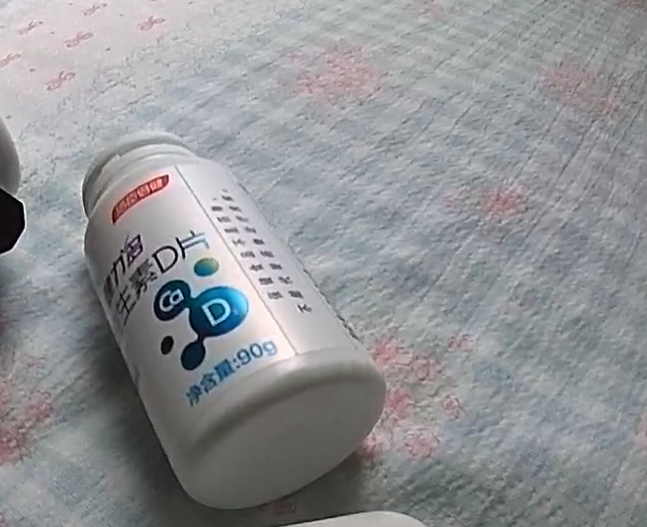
Which is closer: the point at 233,139, the point at 453,411? Use a full sentence.

Of the point at 233,139 and the point at 453,411, the camera is closer to the point at 453,411.

I'd like the distance from the camera to the point at 116,386. Use a full sentence.

The range from the camera to the point at 116,386 is 15.9 cm.

Answer this for the image: the point at 476,307 closer to the camera than the point at 280,260?

No

Range to the point at 59,447? Use a full sentence.

From where the picture was taken, the point at 59,447 is about 14.6 cm away.

